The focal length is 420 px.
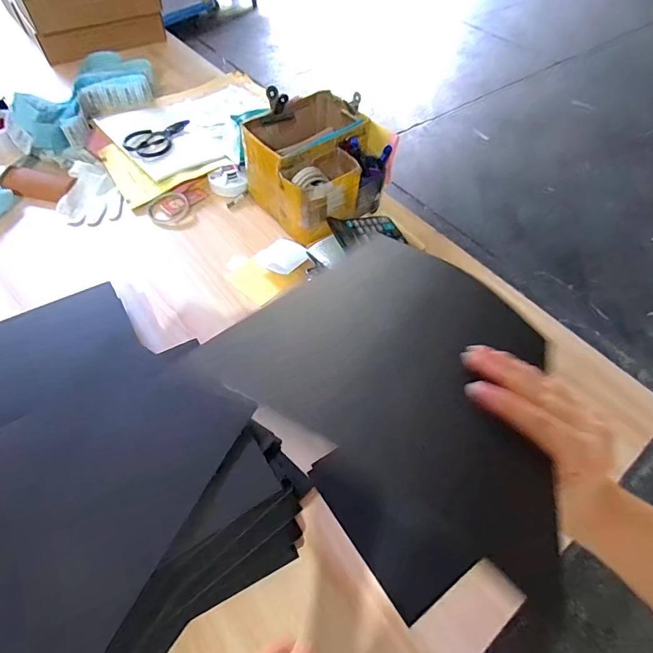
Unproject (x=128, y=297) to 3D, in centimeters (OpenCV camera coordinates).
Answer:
(-34.9, -5.1, 73.2)

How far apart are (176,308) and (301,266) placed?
230mm

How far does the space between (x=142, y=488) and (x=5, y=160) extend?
2.997 feet

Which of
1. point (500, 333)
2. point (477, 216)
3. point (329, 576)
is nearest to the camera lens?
point (329, 576)

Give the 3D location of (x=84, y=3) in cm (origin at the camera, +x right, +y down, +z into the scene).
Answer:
(-68.7, -91.8, 118.0)

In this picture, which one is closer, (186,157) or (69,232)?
(69,232)

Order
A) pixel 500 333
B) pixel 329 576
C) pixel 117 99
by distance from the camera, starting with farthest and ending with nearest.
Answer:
pixel 117 99, pixel 500 333, pixel 329 576

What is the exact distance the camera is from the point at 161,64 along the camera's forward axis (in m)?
1.280

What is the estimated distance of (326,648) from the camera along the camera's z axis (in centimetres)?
45.6

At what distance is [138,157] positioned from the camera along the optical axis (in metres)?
0.908

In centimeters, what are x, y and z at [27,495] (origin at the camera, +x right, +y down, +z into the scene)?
(-29.2, 16.5, 40.5)

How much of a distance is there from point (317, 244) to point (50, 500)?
1.825ft

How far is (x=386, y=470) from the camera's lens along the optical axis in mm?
575

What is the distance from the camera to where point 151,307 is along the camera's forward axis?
720 millimetres

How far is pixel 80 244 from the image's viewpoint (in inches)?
31.94

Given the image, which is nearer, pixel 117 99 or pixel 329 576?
pixel 329 576

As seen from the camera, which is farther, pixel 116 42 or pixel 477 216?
pixel 477 216

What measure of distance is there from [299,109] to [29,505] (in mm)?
809

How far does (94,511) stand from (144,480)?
0.187 ft

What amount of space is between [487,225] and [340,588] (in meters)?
2.026

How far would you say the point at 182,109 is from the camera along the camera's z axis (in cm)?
104.2

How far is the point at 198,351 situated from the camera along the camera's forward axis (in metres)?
0.573

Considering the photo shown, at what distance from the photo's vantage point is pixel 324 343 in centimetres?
62.2
